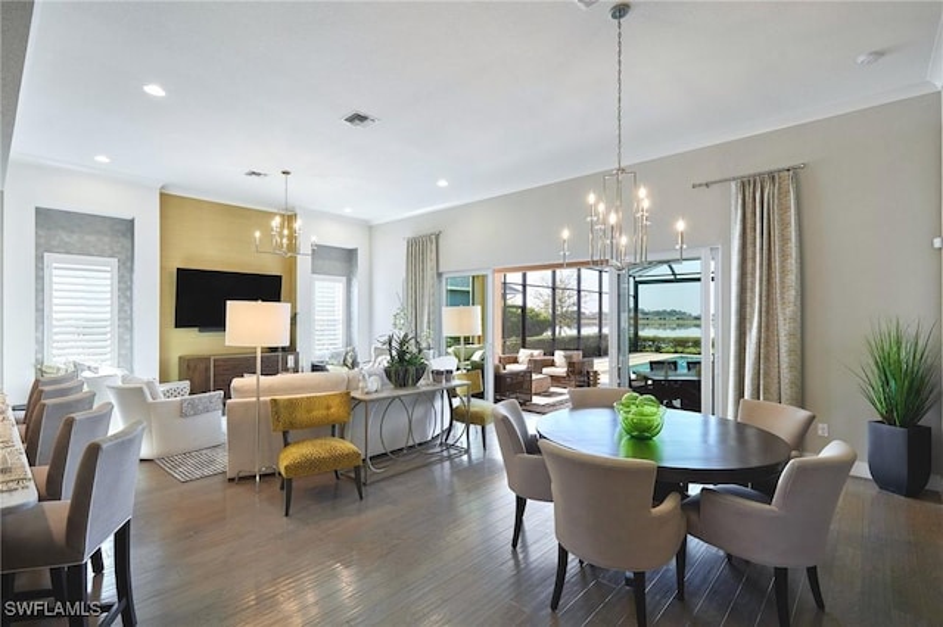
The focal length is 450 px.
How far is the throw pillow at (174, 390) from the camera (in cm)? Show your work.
Opposite edges: (159, 390), (190, 386)
True span: about 34.0 cm
Span in the image = sqrt((190 - 159)^2 + (390 - 386)^2) = 31 px
Depth = focal length * true span / span in the image = 450 * 34.0 / 31 = 493.5 cm
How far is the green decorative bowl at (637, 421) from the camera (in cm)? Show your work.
Opposite edges: (619, 420), (664, 420)
True span: about 26.2 cm
Span in the image = 664 - 619 = 45 px
Depth = focal length * true span / span in the image = 450 * 26.2 / 45 = 262.0 cm
